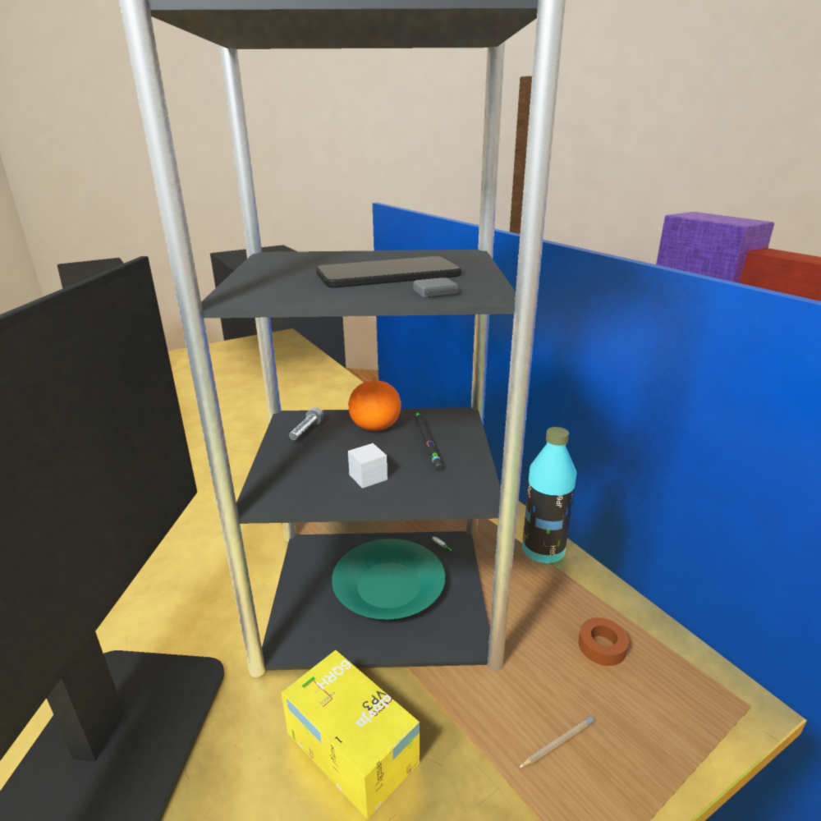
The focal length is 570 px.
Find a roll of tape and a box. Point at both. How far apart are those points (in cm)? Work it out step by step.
Roll of tape: pixel (600, 650), depth ≈ 70.1 cm
Box: pixel (352, 731), depth ≈ 56.1 cm
Difference in the image plane ≈ 28.9 cm
Depth difference = 70.1 - 56.1 = 14.0 cm
Total distance = sqrt(difference in the image plane^2 + depth difference^2) = sqrt(28.9^2 + 14.0^2) = 32.1 cm
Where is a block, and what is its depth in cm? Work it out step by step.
Pixel: (368, 465)
Edge pixels: (349, 471), (386, 459)
Span in pixels = sqrt((386 - 349)^2 + (471 - 459)^2) = 39 px
Actual span ≈ 4.6 cm
Distance = focal length * actual span / span in pixels = 570 * 4.6 / 39 = 67.2 cm
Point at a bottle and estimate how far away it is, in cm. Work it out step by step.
Pixel: (549, 500)
Edge pixels: (527, 492), (573, 497)
Span in pixels = sqrt((573 - 527)^2 + (497 - 492)^2) = 46 px
Actual span ≈ 6.4 cm
Distance = focal length * actual span / span in pixels = 570 * 6.4 / 46 = 79.3 cm
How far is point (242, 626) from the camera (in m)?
0.66
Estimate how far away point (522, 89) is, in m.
2.55
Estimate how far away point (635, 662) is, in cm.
70.8
